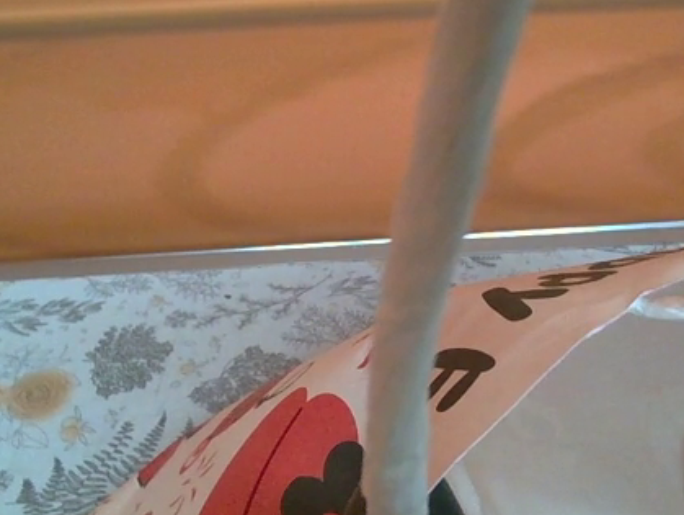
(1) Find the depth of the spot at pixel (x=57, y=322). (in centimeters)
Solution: It's roughly 47.8 cm from the lens.
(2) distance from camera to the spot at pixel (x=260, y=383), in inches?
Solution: It's roughly 16.9 in from the lens.
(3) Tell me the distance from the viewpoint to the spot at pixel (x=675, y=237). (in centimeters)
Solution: The depth is 52.1 cm.
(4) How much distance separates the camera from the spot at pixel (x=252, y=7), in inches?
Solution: Approximately 16.8 in.
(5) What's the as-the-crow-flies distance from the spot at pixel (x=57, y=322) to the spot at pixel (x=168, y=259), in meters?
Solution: That's roughly 0.097 m.
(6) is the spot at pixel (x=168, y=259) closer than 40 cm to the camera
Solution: no
